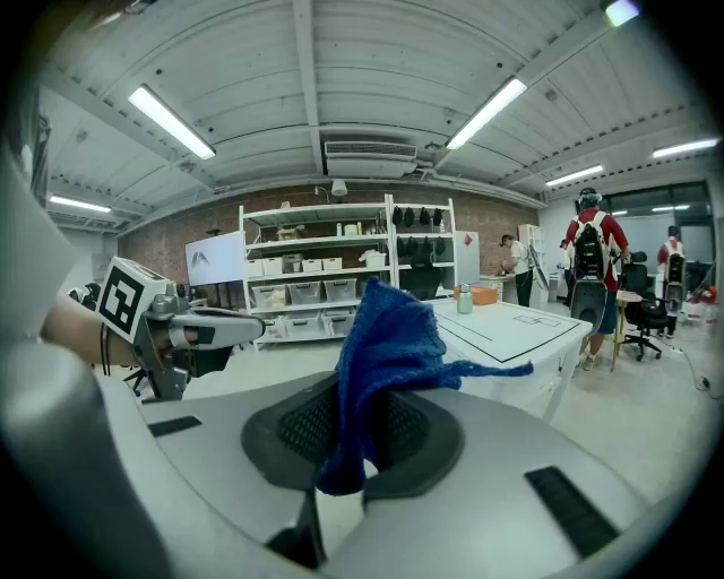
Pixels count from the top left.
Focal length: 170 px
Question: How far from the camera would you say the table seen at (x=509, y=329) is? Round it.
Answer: 48 cm

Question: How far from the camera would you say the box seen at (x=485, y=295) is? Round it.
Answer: 84 cm

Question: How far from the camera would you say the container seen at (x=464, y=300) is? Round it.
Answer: 74 cm

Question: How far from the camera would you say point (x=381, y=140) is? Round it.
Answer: 206 cm

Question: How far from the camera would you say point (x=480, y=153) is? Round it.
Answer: 213 cm

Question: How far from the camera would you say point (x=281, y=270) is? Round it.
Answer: 210 cm

